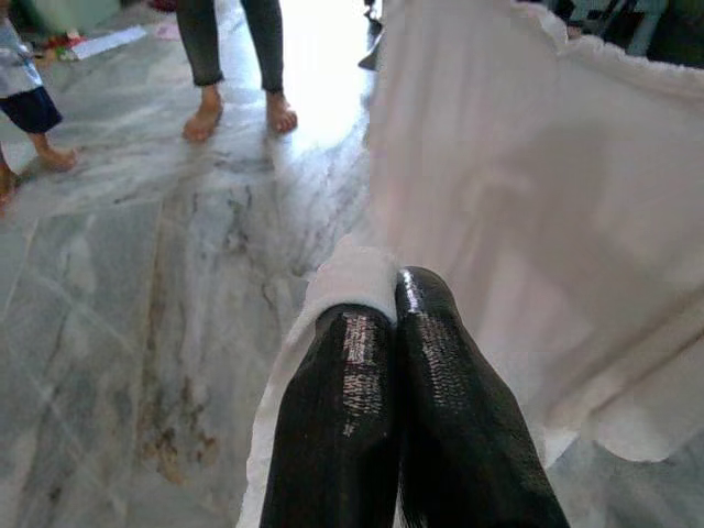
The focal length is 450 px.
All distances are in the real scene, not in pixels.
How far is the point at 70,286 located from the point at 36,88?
0.509 metres

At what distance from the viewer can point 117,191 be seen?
1130 millimetres

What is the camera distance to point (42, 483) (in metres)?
0.738

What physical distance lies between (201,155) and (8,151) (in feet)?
1.762

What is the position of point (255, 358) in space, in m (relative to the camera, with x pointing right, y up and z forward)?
(-0.199, -0.190, 0.872)

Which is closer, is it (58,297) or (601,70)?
(601,70)

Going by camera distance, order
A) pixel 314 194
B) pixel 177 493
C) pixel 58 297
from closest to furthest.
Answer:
pixel 177 493 < pixel 58 297 < pixel 314 194

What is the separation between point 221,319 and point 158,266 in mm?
211

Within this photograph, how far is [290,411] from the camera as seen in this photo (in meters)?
0.061

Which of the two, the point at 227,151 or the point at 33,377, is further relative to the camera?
the point at 227,151

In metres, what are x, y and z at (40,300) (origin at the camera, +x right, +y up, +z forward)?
(-0.676, -0.083, 0.934)

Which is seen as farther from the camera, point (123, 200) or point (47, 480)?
point (123, 200)

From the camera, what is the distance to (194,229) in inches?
41.81

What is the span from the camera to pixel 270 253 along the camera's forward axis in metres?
1.024

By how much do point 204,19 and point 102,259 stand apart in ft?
2.099

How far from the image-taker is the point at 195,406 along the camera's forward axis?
0.815 meters

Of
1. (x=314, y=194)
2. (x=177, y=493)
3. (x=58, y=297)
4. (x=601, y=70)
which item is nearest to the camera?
(x=601, y=70)

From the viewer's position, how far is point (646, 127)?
0.272 meters

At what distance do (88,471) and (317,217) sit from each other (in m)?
0.689

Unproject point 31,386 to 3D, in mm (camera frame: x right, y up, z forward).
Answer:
(-618, -237, 832)

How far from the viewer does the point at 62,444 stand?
2.538 feet

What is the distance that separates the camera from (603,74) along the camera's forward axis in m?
0.288

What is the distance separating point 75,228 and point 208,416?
23.61 inches
